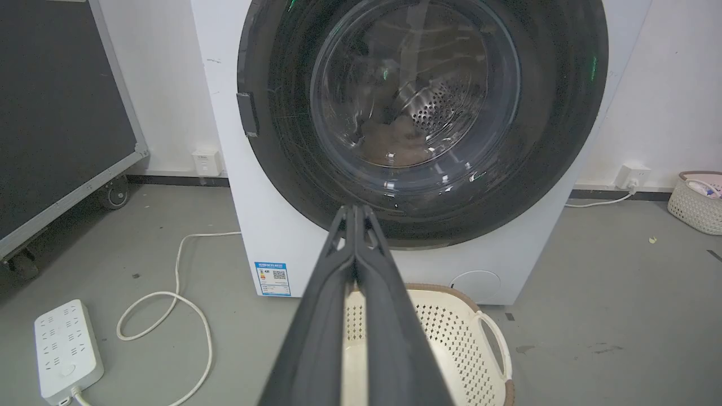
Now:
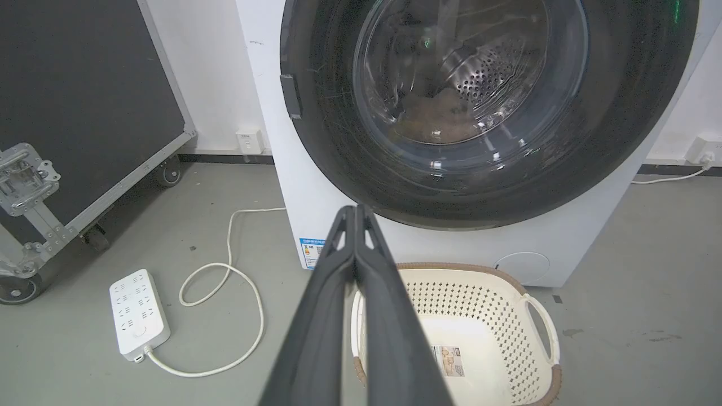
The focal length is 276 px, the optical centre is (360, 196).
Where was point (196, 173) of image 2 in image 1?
[145, 195]
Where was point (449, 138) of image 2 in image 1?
[402, 162]
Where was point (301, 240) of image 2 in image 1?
[256, 264]
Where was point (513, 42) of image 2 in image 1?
[457, 75]
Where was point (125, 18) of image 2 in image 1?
[78, 31]
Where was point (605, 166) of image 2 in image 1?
[541, 187]
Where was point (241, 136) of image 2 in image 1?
[198, 157]
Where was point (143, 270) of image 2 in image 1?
[76, 301]
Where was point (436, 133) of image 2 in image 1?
[390, 155]
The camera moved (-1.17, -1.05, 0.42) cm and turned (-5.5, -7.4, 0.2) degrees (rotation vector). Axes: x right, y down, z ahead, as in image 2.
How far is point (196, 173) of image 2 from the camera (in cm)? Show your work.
Same point in image 1: (145, 195)
Lens distortion: small
With the camera's turn undone = (145, 195) rotated by (5.5, 7.4, -0.2) degrees = (196, 170)
Parallax in y = 170 - 173 = -3 px, too small to triangulate
Depth by eye ≈ 117.9 cm
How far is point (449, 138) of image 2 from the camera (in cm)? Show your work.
Same point in image 1: (402, 162)
Lens distortion: small
With the camera's turn undone = (402, 162) rotated by (5.5, 7.4, -0.2) degrees = (440, 133)
Parallax in x = 440 - 449 = -9 px, too small to triangulate
Depth by eye ≈ 46.4 cm
